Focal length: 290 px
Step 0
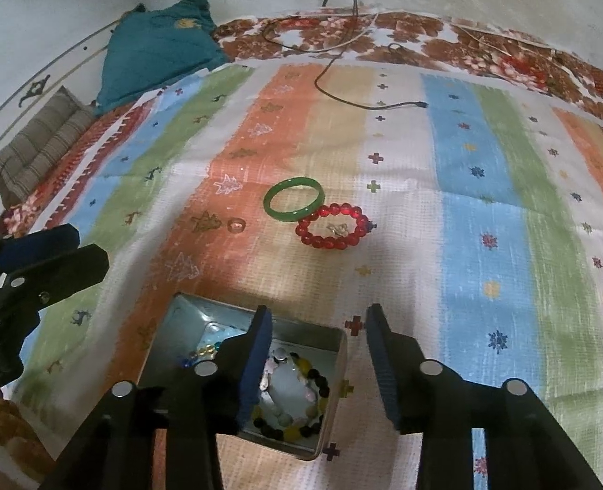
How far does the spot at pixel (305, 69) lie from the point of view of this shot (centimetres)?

Its depth is about 55.8 cm.

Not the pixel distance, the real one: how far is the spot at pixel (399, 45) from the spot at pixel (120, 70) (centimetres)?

I'd say 81.0 cm.

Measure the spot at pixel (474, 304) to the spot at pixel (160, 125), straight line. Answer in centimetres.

It comes to 61.9 cm.

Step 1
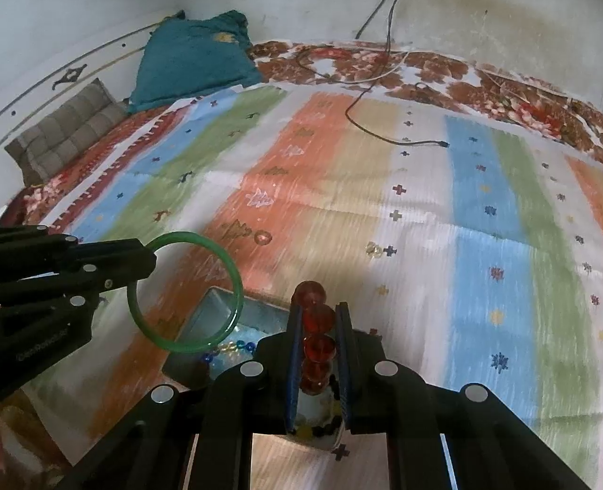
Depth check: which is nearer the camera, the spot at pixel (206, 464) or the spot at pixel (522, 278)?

The spot at pixel (206, 464), by the look of it.

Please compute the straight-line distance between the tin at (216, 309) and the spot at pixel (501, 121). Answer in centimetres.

Somewhere around 75.5 cm.

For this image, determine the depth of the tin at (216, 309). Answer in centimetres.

The depth is 24.7 cm.

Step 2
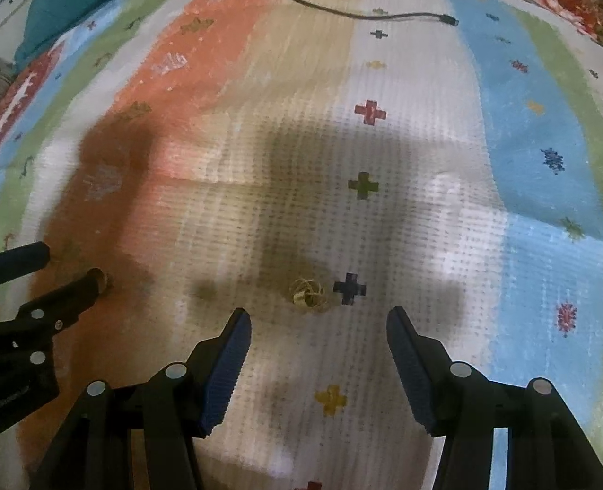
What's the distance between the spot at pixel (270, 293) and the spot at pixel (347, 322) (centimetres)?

Approximately 4.0 cm.

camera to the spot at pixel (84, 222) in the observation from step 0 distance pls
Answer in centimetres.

It's roughly 38.3 cm from the lens.

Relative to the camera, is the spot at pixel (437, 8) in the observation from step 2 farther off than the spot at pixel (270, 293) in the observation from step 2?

yes

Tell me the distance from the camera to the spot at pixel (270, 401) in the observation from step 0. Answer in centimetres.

The depth is 21.8 cm.

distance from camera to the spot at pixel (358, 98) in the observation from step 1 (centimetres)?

Close to 61.8 cm.

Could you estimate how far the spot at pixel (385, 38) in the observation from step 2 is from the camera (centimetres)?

Around 19.7 cm.

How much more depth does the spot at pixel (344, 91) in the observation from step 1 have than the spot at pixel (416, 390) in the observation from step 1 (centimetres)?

58.6 cm more distance.

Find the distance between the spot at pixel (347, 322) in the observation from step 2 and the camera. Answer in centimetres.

About 13.5 cm from the camera.

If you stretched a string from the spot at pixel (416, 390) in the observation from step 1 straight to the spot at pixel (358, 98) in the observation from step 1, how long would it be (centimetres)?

My estimate is 68.3 cm.

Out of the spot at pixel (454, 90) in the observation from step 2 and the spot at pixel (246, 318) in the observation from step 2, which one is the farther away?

Looks like the spot at pixel (454, 90) in the observation from step 2.

